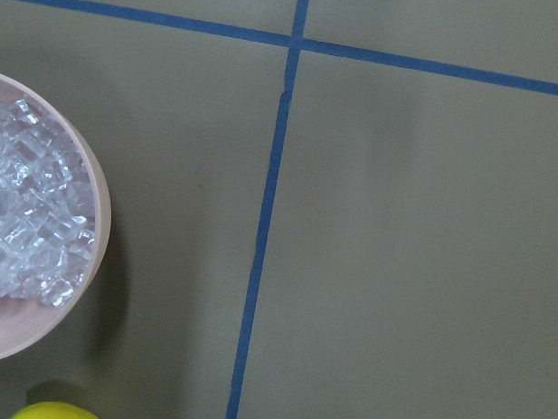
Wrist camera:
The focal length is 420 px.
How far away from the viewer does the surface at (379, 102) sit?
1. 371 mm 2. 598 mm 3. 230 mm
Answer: 1. 371 mm
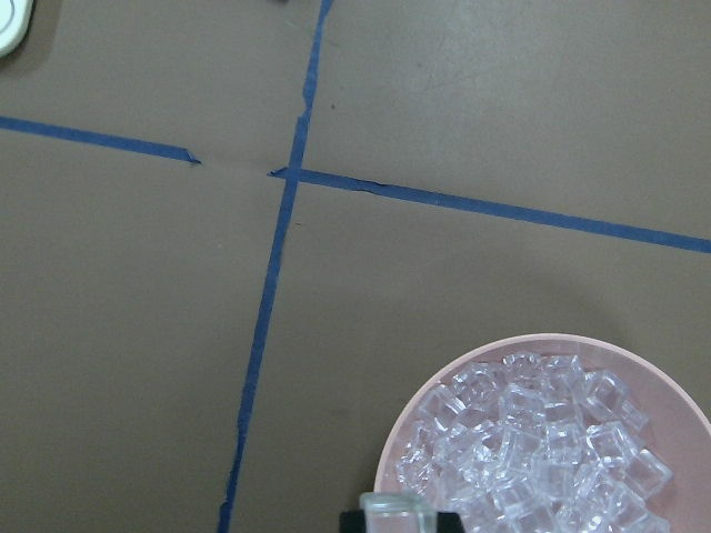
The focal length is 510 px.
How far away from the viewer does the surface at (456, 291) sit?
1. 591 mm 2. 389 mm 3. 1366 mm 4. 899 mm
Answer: 2. 389 mm
